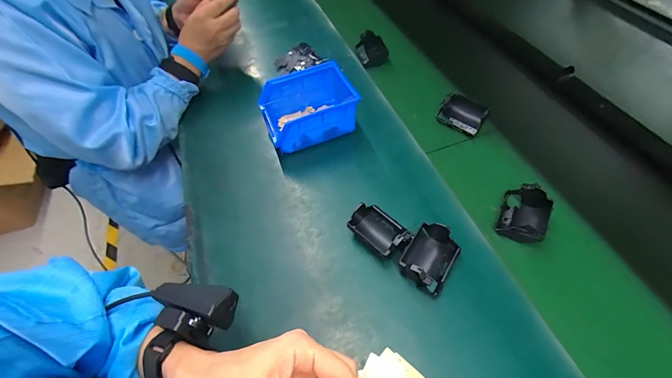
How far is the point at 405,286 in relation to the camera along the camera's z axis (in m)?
0.371

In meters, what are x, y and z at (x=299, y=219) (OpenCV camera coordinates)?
(-0.050, 0.041, 0.431)

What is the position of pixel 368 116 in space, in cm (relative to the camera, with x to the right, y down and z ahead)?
(5.5, -12.2, 52.9)

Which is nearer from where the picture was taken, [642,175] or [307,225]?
[307,225]

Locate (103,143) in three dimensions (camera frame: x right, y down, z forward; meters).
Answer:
(-0.357, -0.070, 0.488)

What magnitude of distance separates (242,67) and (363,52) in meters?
0.255

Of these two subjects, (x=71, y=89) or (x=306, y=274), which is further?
(x=71, y=89)

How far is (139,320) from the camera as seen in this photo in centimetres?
27.4

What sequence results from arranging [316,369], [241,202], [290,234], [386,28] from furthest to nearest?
[386,28] > [241,202] > [290,234] > [316,369]

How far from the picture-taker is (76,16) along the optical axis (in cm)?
46.3

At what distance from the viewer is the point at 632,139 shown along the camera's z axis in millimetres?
525

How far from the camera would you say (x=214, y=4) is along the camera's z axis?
54.4 cm

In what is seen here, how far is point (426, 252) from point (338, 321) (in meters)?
0.130

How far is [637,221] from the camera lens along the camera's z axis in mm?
528

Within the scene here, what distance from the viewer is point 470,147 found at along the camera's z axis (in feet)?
1.654

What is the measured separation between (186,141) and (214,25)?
20.2 cm

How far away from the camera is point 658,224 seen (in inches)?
20.13

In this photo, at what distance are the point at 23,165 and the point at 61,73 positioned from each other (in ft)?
3.619

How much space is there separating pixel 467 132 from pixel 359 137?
0.180 meters

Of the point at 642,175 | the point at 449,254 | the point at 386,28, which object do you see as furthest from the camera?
the point at 386,28

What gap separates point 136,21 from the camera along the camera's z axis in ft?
2.003

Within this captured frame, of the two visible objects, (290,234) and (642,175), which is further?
(642,175)

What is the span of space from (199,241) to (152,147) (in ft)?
0.722
